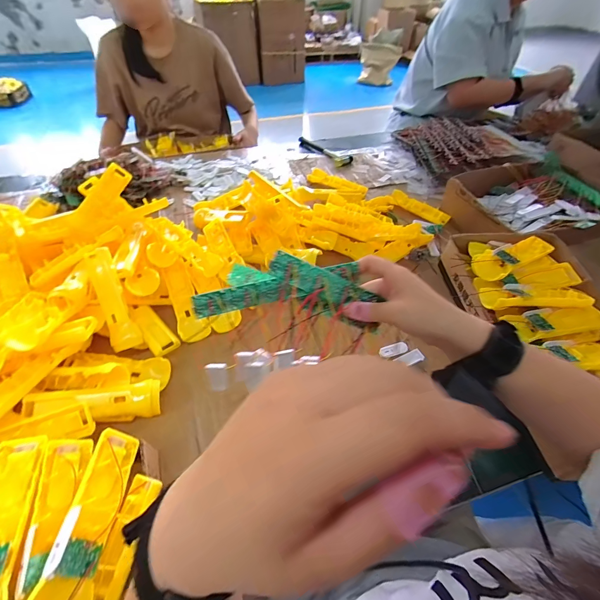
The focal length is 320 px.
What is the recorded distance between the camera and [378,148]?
1050 mm

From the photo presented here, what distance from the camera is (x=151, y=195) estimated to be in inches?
32.74

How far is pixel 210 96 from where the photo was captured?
1.153m

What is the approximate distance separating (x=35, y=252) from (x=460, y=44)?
1.284m

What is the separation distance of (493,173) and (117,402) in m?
0.949

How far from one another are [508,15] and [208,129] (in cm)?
104.1

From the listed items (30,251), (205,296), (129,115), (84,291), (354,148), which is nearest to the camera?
(205,296)

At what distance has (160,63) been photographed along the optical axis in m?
1.049

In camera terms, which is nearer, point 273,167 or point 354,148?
point 273,167

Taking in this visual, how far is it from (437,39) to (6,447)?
1.455m

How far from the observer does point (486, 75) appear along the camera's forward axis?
3.389 feet

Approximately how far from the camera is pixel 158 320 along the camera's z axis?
54.5cm

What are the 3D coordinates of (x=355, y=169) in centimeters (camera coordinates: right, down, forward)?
(16.5, -38.7, 96.2)

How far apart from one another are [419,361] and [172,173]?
79.0 centimetres

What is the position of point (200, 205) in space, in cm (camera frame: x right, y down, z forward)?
(-23.6, -22.4, 76.9)

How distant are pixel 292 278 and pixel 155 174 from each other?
0.724 m

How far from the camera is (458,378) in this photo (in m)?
0.309

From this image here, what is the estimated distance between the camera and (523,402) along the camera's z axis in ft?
1.057

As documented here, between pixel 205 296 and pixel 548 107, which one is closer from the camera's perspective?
pixel 205 296

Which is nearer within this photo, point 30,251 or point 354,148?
point 30,251

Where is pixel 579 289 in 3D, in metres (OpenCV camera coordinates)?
(0.439, -0.016, 0.511)

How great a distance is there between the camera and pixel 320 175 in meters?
0.873

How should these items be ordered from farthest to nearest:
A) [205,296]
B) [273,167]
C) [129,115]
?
1. [129,115]
2. [273,167]
3. [205,296]
